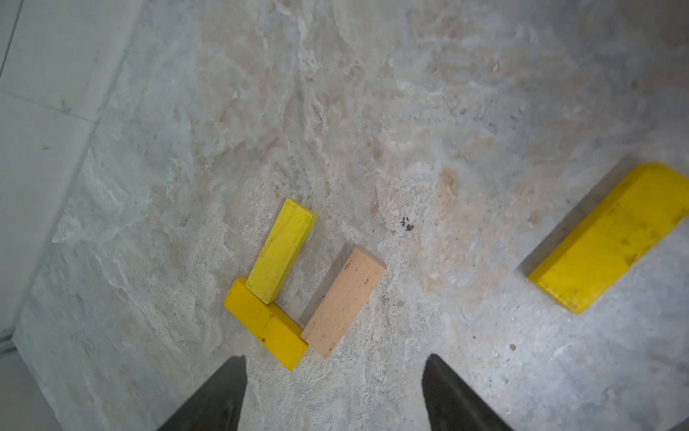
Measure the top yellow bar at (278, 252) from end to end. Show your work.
Real size ≈ 8.6 cm
Edge pixels: (256, 296), (303, 206)
Size in the image = √((303 - 256)² + (296 - 206)²) = 102 px
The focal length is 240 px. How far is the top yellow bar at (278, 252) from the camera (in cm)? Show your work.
Distance = focal length × real size / size in the image = 240 × 8.6 / 102 = 20.2 cm
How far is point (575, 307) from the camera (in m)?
0.150
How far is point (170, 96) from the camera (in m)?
0.255
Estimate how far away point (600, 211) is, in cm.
14.6
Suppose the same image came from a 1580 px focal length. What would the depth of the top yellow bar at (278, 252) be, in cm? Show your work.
Distance = focal length × real size / size in the image = 1580 × 8.6 / 102 = 133.2 cm
